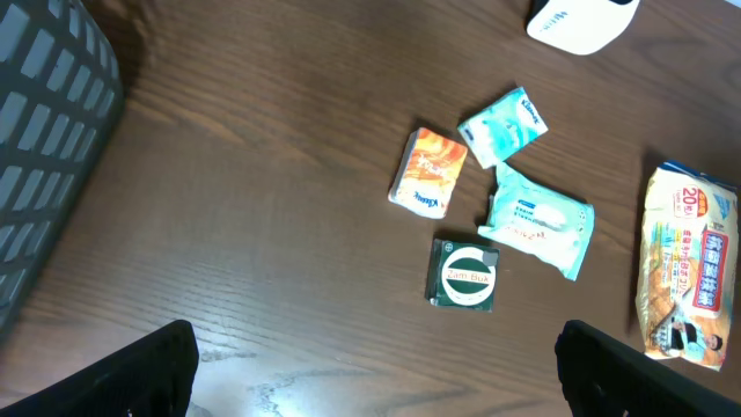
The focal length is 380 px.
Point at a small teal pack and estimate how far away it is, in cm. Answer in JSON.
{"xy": [500, 131], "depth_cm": 36.7}
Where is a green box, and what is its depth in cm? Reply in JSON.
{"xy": [461, 276], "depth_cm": 35.9}
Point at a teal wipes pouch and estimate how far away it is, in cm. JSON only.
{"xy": [541, 221], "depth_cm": 37.0}
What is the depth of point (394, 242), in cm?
37.1
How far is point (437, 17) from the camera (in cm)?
38.7
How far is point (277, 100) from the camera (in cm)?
34.9
